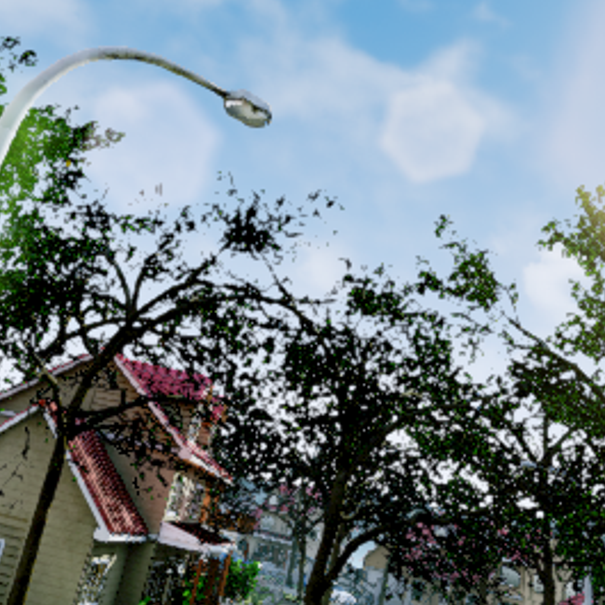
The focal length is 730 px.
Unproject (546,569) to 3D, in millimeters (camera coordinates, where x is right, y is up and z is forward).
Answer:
(11305, -11602, 37297)

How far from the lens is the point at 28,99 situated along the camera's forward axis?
618 centimetres

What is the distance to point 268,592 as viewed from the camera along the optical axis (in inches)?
2443

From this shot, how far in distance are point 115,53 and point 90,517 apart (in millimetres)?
21063

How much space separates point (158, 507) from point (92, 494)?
528 cm

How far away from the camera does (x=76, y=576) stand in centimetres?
2483

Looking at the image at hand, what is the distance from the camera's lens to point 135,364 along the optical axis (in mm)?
32965

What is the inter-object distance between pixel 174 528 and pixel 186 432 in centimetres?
343

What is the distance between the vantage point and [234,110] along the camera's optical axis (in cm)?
756

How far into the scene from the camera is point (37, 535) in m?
22.5

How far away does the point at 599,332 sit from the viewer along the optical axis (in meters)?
25.4

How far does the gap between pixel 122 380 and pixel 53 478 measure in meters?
8.90

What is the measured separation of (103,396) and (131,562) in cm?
611

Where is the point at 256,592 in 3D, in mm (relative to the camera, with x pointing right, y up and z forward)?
(-3353, -20261, 60539)

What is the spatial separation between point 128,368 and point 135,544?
20.9 feet

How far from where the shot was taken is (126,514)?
1096 inches

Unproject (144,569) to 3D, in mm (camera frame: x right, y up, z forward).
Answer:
(-5731, -9145, 29616)

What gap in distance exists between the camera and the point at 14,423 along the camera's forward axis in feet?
84.8
